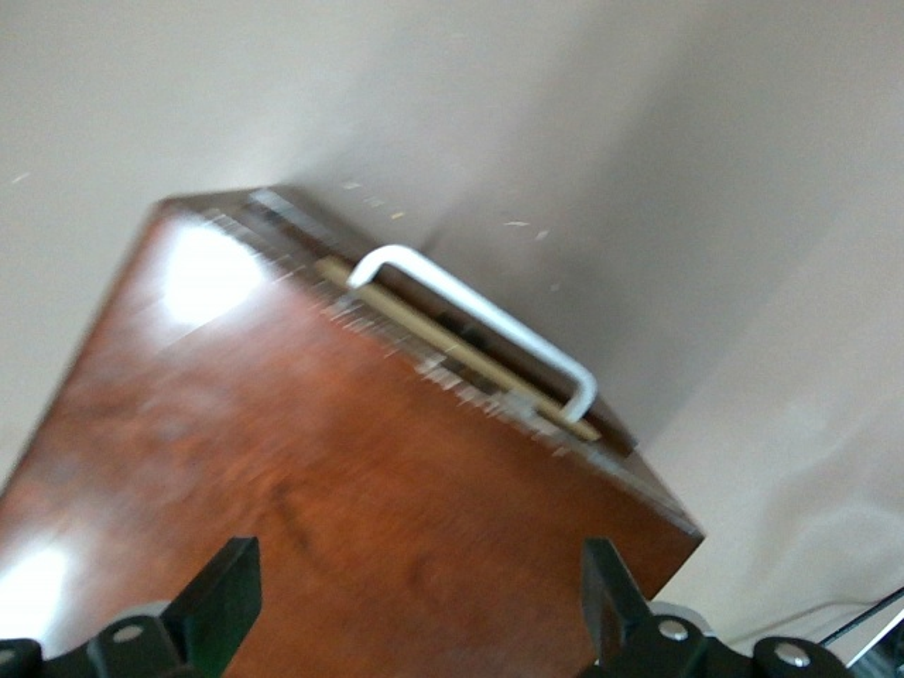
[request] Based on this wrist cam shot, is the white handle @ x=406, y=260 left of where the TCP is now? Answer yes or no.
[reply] yes
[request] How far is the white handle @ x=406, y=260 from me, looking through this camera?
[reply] 313 millimetres
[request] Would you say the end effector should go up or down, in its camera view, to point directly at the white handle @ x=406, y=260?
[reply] up
